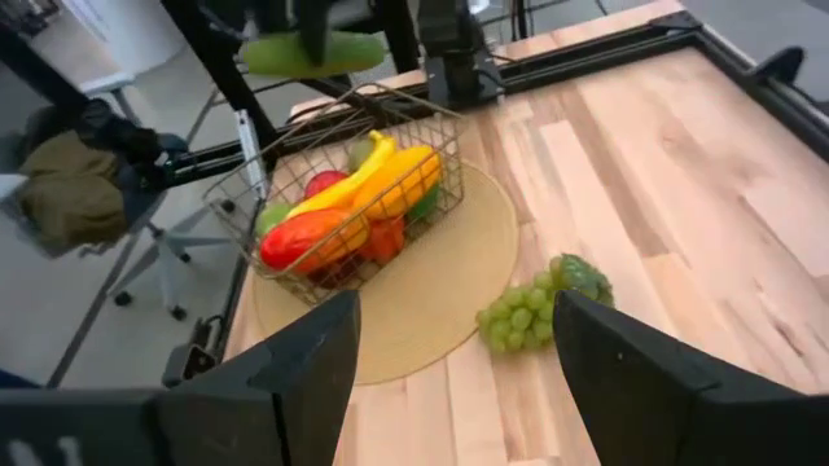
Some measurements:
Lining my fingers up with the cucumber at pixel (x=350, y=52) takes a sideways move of 6.9 cm left.
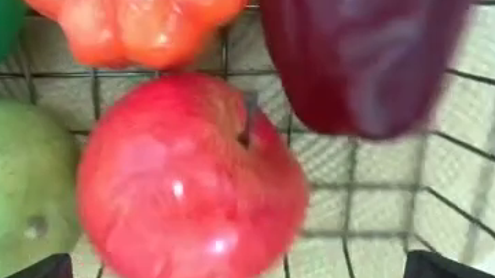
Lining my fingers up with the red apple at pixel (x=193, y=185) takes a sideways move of 1.2 cm left.
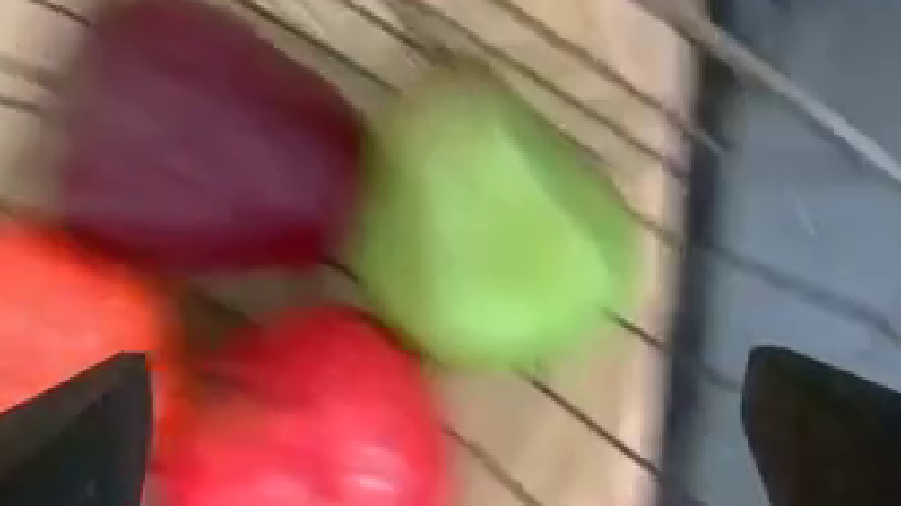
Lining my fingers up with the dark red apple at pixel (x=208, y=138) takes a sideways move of 4.8 cm left.
